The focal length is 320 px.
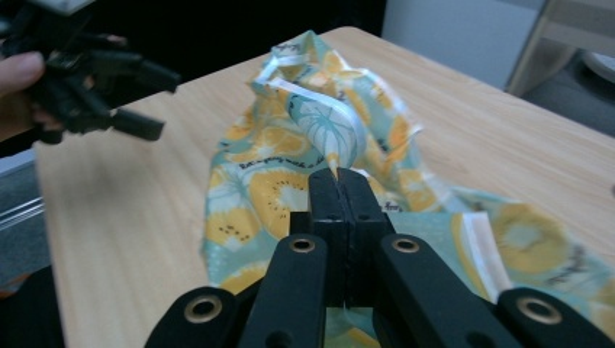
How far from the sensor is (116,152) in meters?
0.419

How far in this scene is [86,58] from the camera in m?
0.286

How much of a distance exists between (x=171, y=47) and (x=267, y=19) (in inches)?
14.30

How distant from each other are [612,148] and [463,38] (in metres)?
1.197

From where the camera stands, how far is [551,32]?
1117 millimetres

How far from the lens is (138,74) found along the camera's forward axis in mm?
326

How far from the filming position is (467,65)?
4.651ft

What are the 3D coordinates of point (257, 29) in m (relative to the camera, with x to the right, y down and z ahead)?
(-0.178, -0.531, 1.148)

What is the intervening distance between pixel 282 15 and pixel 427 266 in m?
1.284

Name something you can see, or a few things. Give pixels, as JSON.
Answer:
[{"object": "cloth", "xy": [290, 189]}]

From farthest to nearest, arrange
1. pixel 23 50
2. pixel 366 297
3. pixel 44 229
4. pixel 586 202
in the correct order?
1. pixel 44 229
2. pixel 586 202
3. pixel 23 50
4. pixel 366 297

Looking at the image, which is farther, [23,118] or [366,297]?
[23,118]

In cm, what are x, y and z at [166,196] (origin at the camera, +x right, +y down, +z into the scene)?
(-16.1, 2.5, 36.1)

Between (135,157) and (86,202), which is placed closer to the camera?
(86,202)

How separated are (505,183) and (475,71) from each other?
128.5cm

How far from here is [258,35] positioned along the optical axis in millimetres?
1165

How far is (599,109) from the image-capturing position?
1297mm

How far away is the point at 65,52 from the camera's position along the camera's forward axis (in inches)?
10.71
